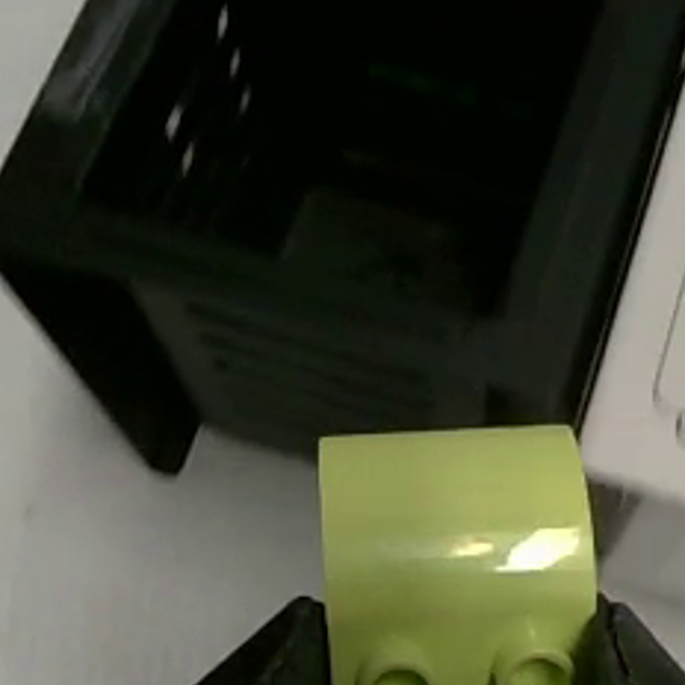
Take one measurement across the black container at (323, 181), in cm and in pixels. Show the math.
Real size ≈ 10.7 cm
Edge pixels: (76, 27), (649, 171)
Size in the image = √((649 − 76)² + (171 − 27)²) = 591 px
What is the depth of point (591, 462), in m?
0.188
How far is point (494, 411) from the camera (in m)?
0.205
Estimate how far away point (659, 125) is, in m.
0.213
